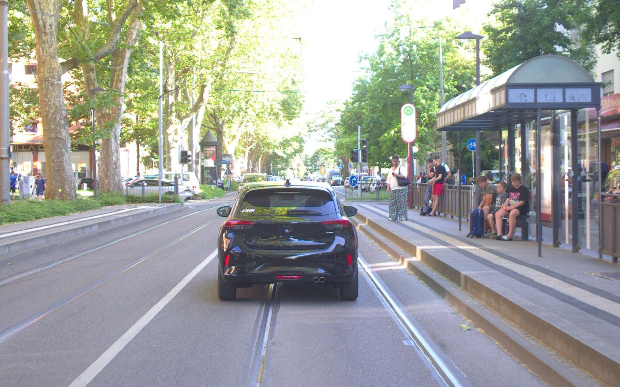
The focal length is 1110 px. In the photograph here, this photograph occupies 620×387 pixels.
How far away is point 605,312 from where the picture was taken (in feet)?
32.0

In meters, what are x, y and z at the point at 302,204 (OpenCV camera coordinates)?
(-0.06, 0.17, 12.90)

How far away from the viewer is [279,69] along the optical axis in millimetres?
71353

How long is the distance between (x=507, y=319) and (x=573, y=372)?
2.83 meters

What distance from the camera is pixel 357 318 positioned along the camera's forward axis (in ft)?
38.8

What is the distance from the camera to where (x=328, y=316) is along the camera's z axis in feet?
39.7

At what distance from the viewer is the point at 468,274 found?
43.7ft

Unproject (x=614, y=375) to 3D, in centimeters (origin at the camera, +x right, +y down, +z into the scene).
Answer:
(199, 120, 718)

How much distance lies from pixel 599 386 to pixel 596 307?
110 inches

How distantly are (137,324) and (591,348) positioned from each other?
16.5 ft

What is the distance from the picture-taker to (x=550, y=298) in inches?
417

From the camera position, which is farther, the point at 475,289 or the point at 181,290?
the point at 181,290

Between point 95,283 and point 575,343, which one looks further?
point 95,283

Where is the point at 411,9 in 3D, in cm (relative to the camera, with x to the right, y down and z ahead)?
(693, -1198, 7413)

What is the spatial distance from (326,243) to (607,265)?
465 cm

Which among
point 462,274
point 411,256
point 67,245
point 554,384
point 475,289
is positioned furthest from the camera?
point 67,245

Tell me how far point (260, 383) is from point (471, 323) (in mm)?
3610

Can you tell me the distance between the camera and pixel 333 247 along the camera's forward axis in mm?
12566

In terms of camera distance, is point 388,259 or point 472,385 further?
point 388,259

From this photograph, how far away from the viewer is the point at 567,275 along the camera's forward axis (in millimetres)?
13118

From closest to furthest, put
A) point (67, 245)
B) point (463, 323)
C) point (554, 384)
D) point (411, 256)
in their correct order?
point (554, 384)
point (463, 323)
point (411, 256)
point (67, 245)

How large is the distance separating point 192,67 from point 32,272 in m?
58.4

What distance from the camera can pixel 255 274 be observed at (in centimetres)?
1247
